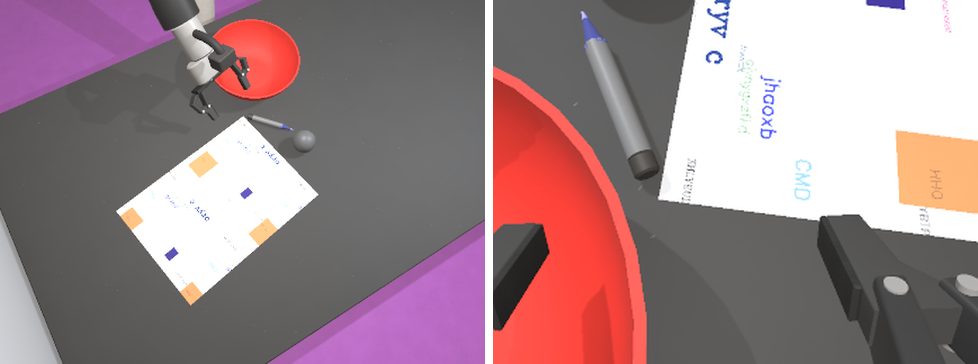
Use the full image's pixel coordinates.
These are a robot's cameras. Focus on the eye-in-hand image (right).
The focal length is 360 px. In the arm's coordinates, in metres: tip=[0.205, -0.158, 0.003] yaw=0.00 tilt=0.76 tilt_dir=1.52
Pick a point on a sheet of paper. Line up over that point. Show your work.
Sheet of paper: pixel (927, 66)
Where the gripper would land if lowered vertically: (688, 247)
Gap right in the picture ≈ 0.118 m
Gap up in the picture ≈ 0.082 m
Picture right, in the arm's axes = (cos(yaw), sin(yaw)) = (cos(0.00), sin(0.00)) = (1.000, 0.000)
Picture up, in the arm's axes = (-sin(yaw), cos(yaw)) = (0.000, 1.000)
Move = gap right * picture right + gap up * picture up = 0.118 * (1.000, 0.000) + 0.082 * (0.000, 1.000) = (0.118, 0.082) m
Goal = tip + move = (0.205, -0.158) + (0.118, 0.082) = (0.323, -0.076) m
Distance to move = sqrt(0.118^2 + 0.082^2) = 0.144 m
Lined up to begin with (within 0.02 m)? 0.144 >= 0.02, so no
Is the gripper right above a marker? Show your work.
Marker: pixel (619, 103)
Where the gripper would land if lowered vertically: (688, 247)
Gap right in the picture ≈ -0.029 m
Gap up in the picture ≈ 0.058 m
Picture right, in the arm's axes = (cos(yaw), sin(yaw)) = (cos(0.00), sin(0.00)) = (1.000, 0.000)
Picture up, in the arm's axes = (-sin(yaw), cos(yaw)) = (0.000, 1.000)
Move = gap right * picture right + gap up * picture up = -0.029 * (1.000, 0.000) + 0.058 * (0.000, 1.000) = (-0.029, 0.058) m
Goal = tip + move = (0.205, -0.158) + (-0.029, 0.058) = (0.176, -0.100) m
Distance to move = sqrt((-0.029)^2 + 0.058^2) = 0.065 m
Lined up (within 0.02 m)? 0.065 >= 0.02, so no
